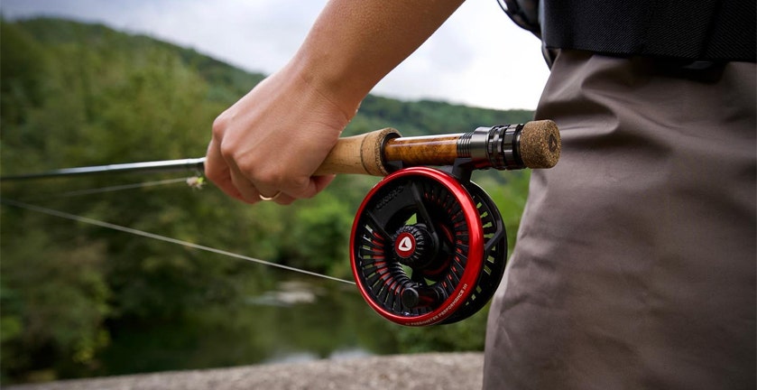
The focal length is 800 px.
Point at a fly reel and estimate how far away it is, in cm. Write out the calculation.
Location: (434, 217)
Opposite edges: (378, 312), (493, 126)
Size in pixels = √((493 - 378)² + (312 - 126)²) = 219 px
True size ≈ 13.0 cm
Depth = focal length × true size / size in pixels = 800 × 13.0 / 219 = 47.5 cm
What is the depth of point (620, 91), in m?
0.447
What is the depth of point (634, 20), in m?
0.434
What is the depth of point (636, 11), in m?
0.436
